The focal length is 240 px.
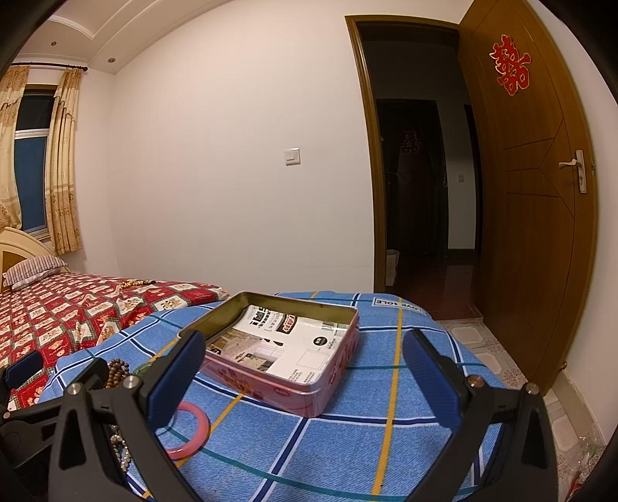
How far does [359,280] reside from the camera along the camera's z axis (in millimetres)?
1354

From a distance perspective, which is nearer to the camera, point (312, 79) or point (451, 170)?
point (312, 79)

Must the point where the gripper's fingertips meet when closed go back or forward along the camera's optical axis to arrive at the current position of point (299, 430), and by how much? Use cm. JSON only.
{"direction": "forward", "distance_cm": 4.3}

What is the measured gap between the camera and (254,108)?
119.3 cm

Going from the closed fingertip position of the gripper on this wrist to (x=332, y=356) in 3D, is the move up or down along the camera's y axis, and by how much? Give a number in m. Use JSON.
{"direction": "down", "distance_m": 0.049}

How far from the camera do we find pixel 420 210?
8.147 feet

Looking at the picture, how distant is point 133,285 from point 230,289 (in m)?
0.962

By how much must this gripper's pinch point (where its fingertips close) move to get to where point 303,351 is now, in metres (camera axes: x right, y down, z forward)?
(0.001, 0.075, 0.157)

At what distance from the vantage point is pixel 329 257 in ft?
4.450

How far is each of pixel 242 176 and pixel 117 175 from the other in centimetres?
141.0

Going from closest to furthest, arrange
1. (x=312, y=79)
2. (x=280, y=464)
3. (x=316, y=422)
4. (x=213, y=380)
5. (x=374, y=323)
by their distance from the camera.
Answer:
(x=280, y=464)
(x=316, y=422)
(x=213, y=380)
(x=374, y=323)
(x=312, y=79)

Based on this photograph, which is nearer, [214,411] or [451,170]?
[214,411]

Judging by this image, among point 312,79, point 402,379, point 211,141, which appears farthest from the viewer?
point 211,141

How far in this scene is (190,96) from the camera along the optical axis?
124.7cm

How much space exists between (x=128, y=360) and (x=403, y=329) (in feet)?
1.288

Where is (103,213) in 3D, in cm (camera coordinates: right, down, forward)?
(-191.5, -48.4, 165.5)

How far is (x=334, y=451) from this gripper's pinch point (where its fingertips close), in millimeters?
118

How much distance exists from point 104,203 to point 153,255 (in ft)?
2.798

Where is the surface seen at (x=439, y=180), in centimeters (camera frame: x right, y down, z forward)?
(162.1, -97.6, 233.0)

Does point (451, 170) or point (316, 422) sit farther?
point (451, 170)

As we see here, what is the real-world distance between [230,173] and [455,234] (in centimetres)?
261.3

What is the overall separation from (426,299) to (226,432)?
1.819m

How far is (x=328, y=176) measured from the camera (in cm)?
122.5

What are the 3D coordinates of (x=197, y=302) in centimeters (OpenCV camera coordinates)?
(-25.0, 9.4, 52.8)

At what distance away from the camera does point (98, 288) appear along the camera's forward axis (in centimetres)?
62.6

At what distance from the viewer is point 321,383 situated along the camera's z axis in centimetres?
18.6

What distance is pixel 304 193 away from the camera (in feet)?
4.205
